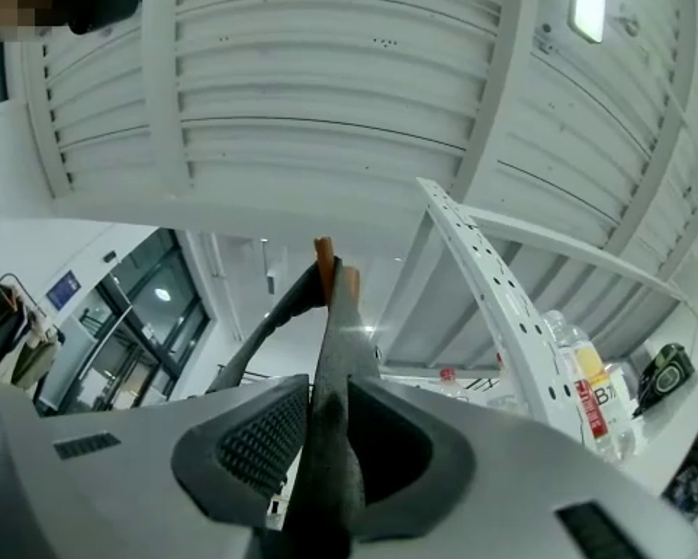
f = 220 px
In this picture, how far from the camera is the surface at (x=431, y=324)?
about 60.2 centimeters
In this picture, how far from the camera is the surface at (x=459, y=215)?
about 32.9 centimeters
In this picture, how far from the camera is the surface at (x=292, y=214)?
about 121.0 centimeters
